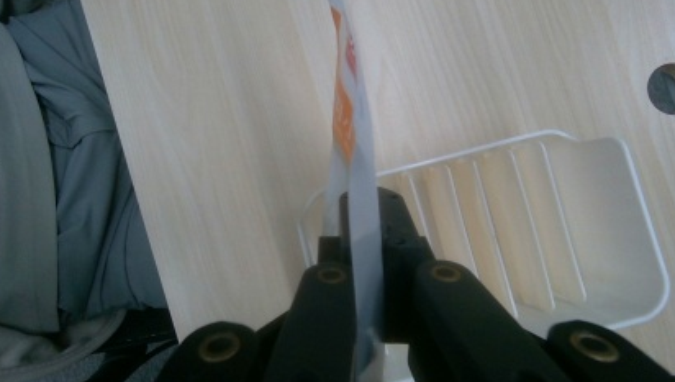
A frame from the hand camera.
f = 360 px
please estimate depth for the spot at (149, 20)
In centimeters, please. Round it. Close to 34 cm.
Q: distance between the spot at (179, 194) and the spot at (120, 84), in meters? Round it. About 0.12 m, straight-line.
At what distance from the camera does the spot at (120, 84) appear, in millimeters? Its depth is about 336 mm.
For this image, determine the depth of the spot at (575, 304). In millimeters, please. It's roughly 275 mm from the lens.
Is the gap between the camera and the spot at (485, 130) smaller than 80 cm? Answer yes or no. yes
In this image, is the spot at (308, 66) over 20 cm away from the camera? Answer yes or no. yes
